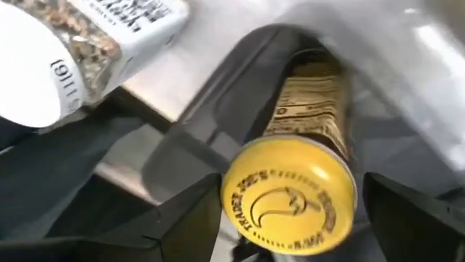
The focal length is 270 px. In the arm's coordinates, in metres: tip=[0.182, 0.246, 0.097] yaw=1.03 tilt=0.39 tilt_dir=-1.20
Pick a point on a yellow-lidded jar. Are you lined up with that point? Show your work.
Yellow-lidded jar: at (288, 206)
Where the gripper would land: (296, 183)
Offset right in the picture ~ -0.001 m
Offset up in the picture ~ 0.007 m (as if seen from straight overhead; perspective puts the point's pixel below the landing spot)
Picture right, in the arm's axes = (cos(yaw), sin(yaw)) = (cos(1.03), sin(1.03)) = (0.515, 0.857)
Picture up, in the arm's axes = (-sin(yaw), cos(yaw)) = (-0.857, 0.515)
Move = offset right * picture right + offset up * picture up = -0.001 * (0.515, 0.857) + 0.007 * (-0.857, 0.515) = (-0.007, 0.003) m
Target = tip + move = (0.182, 0.246) + (-0.007, 0.003) = (0.175, 0.249) m
Distance to move = sqrt((-0.007)**2 + 0.003**2) = 0.008 m
Lined up (within 0.02 m)? 0.008 < 0.02, so yes
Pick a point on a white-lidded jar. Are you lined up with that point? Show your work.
White-lidded jar: at (55, 45)
Where the gripper would land: (296, 183)
Offset right in the picture ~ -0.088 m
Offset up in the picture ~ 0.049 m
Picture right, in the arm's axes = (cos(yaw), sin(yaw)) = (cos(1.03), sin(1.03)) = (0.515, 0.857)
Picture up, in the arm's axes = (-sin(yaw), cos(yaw)) = (-0.857, 0.515)
Move = offset right * picture right + offset up * picture up = -0.088 * (0.515, 0.857) + 0.049 * (-0.857, 0.515) = (-0.087, -0.050) m
Target = tip + move = (0.182, 0.246) + (-0.087, -0.050) = (0.095, 0.196) m
Distance to move = sqrt((-0.087)**2 + (-0.050)**2) = 0.100 m
Lined up (within 0.02 m)? 0.100 >= 0.02, so no
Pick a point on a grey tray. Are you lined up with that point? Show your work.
Grey tray: at (206, 128)
Where the gripper would land: (296, 183)
Offset right in the picture ~ -0.092 m
Offset up in the picture ~ -0.057 m (as if seen from straight overhead; perspective puts the point's pixel above the landing spot)
Picture right, in the arm's axes = (cos(yaw), sin(yaw)) = (cos(1.03), sin(1.03)) = (0.515, 0.857)
Picture up, in the arm's axes = (-sin(yaw), cos(yaw)) = (-0.857, 0.515)
Move = offset right * picture right + offset up * picture up = -0.092 * (0.515, 0.857) + (-0.057) * (-0.857, 0.515) = (0.001, -0.108) m
Target = tip + move = (0.182, 0.246) + (0.001, -0.108) = (0.183, 0.138) m
Distance to move = sqrt(0.001**2 + (-0.108)**2) = 0.108 m
Lined up (within 0.02 m)? 0.108 >= 0.02, so no
